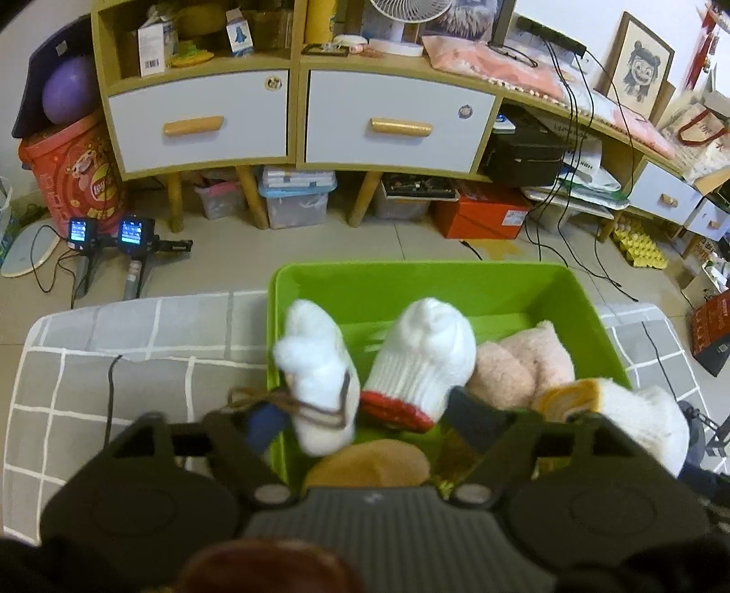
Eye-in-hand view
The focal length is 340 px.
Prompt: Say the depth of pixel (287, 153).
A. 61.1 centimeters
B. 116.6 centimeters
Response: A

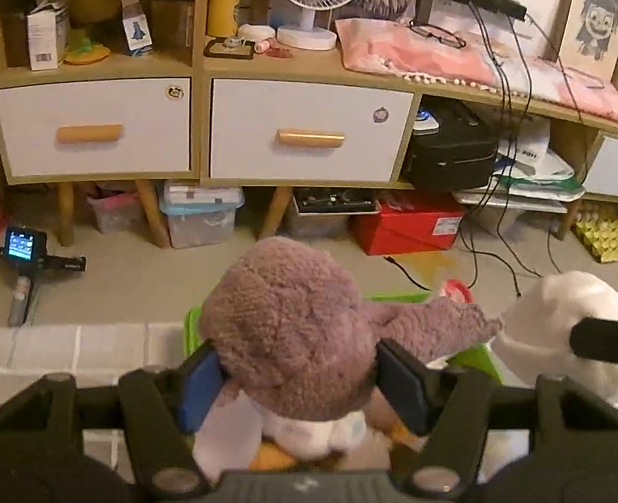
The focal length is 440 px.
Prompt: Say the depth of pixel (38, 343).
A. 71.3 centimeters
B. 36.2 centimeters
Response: B

